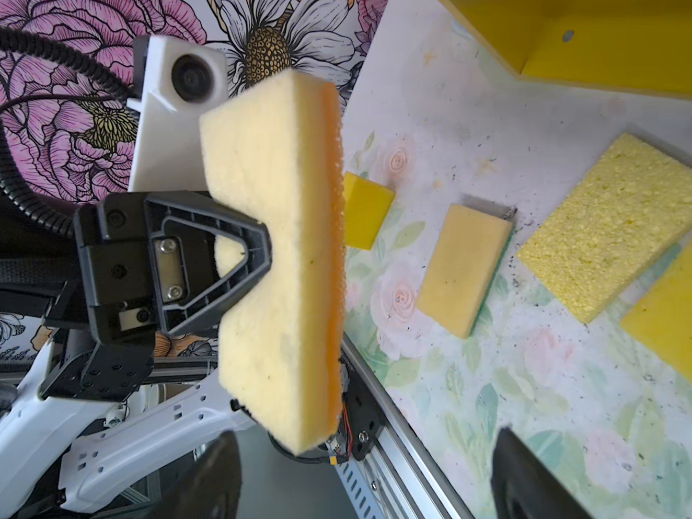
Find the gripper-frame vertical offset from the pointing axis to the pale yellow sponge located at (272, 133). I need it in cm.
6.7 cm up
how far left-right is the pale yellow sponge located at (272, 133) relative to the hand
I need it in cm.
2.9 cm to the left
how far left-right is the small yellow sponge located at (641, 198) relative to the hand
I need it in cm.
20.4 cm to the right
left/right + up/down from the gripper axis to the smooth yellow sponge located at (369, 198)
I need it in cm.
1.1 cm to the right, 6.4 cm down
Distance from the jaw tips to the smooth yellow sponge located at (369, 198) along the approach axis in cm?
about 37.1 cm
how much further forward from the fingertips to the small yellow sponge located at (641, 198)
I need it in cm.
about 17.9 cm
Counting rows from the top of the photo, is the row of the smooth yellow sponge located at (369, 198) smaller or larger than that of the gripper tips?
smaller
